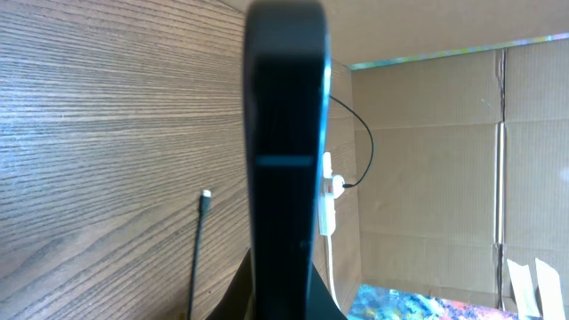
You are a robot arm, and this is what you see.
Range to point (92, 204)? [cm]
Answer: Roughly 24.8 cm.
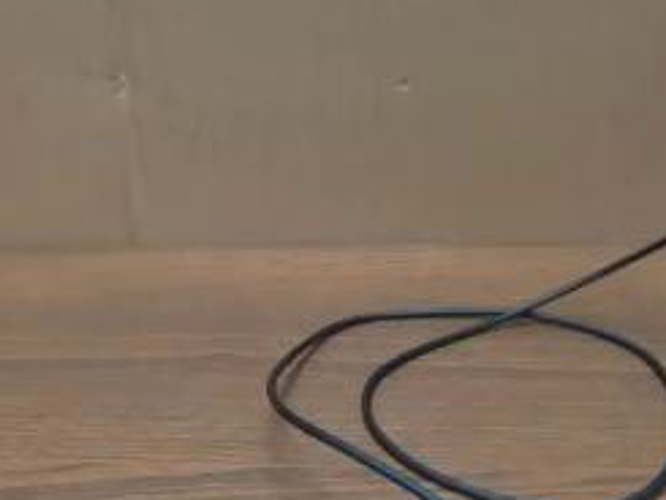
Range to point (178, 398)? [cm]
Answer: Roughly 45.9 cm.
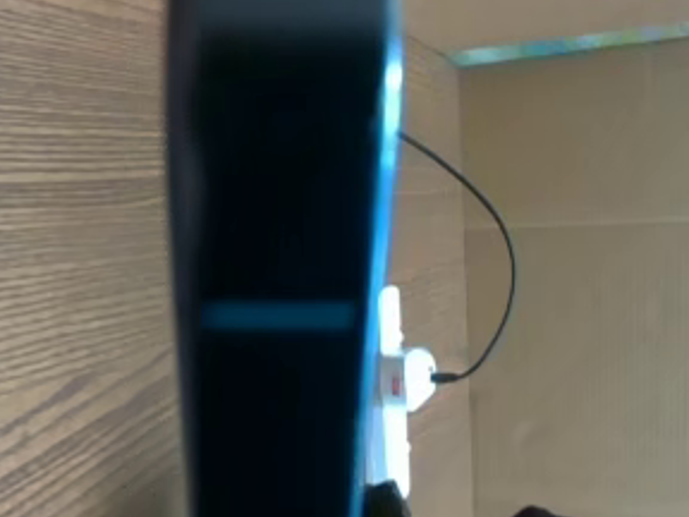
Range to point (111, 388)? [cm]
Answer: Roughly 39.0 cm.
